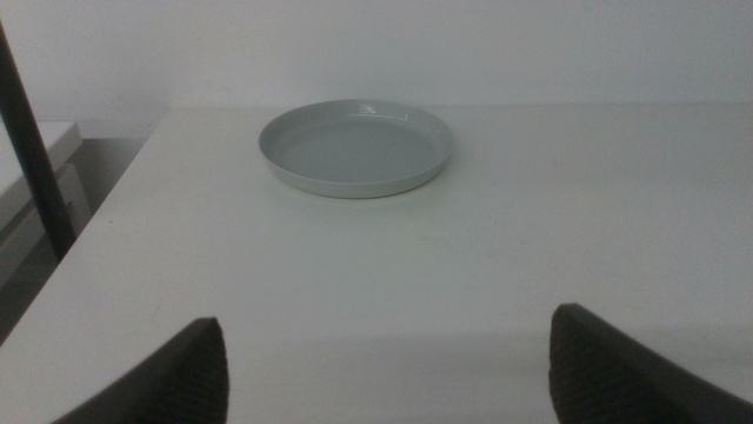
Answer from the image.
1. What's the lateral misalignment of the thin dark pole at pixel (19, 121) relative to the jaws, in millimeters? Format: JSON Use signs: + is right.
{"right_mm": -245}
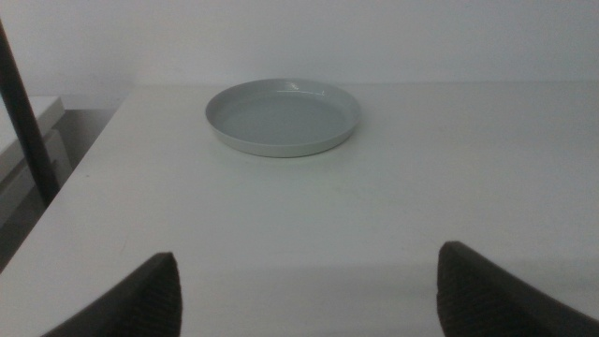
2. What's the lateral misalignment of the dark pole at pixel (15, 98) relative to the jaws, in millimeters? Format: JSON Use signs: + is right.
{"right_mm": -245}
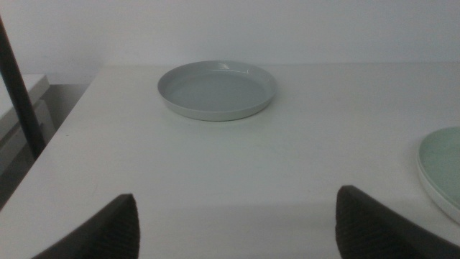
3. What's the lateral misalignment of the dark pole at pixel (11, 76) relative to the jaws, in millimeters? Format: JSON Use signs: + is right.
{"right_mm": -245}
